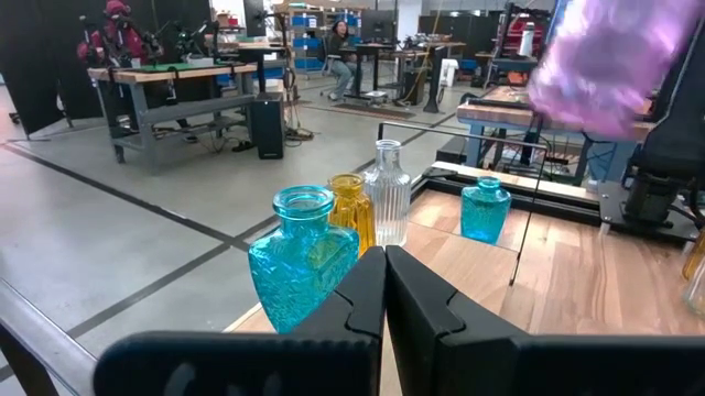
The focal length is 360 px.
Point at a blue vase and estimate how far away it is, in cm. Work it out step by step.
Pixel: (486, 198)
Opposite edges: (462, 210), (508, 210)
Apparent span = 508 − 462 = 46 px
Actual span ≈ 6.4 cm
Distance from the camera = focal length × actual span / apparent span = 360 × 6.4 / 46 = 50.1 cm
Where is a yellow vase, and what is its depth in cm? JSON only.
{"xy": [354, 212], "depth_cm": 33.9}
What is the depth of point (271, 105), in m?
3.365
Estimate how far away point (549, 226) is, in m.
0.593
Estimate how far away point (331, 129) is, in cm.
448.8
